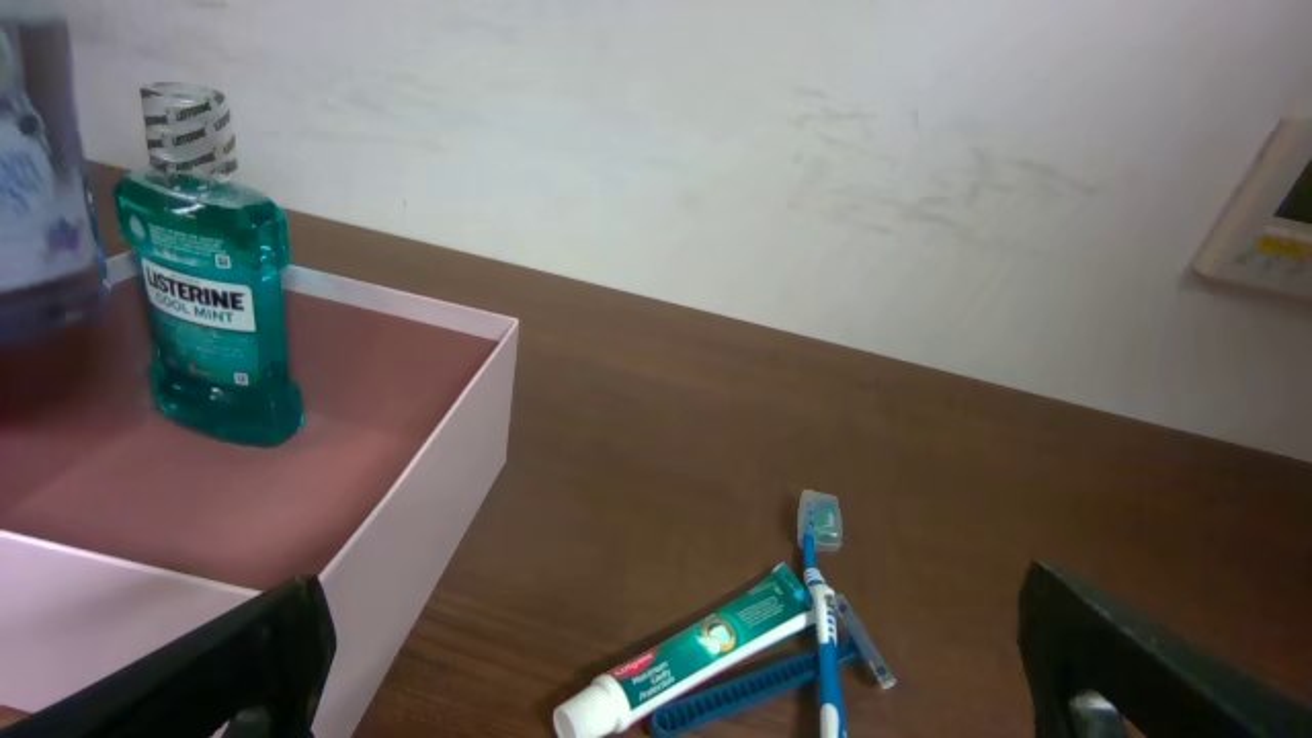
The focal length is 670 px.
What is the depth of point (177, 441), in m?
0.349
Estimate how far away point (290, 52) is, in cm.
59.4
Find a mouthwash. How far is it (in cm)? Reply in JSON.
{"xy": [201, 226], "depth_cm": 29.2}
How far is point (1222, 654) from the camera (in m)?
0.363
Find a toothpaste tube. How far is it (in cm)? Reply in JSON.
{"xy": [767, 613], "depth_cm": 30.9}
